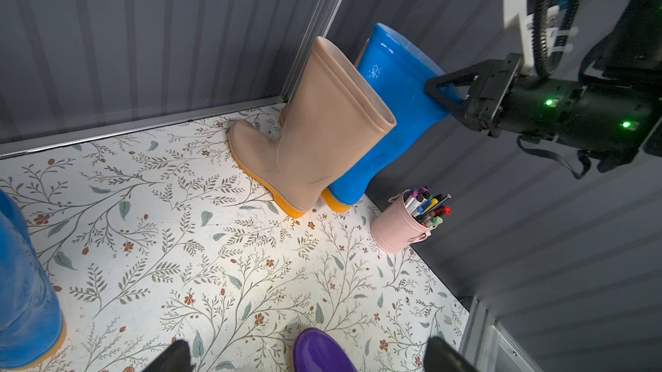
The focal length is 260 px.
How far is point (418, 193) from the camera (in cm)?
52.4
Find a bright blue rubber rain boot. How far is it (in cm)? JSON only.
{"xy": [396, 68], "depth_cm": 37.1}
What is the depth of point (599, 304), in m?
0.496
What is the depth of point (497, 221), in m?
0.555
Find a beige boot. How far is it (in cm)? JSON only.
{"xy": [340, 117], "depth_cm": 36.4}
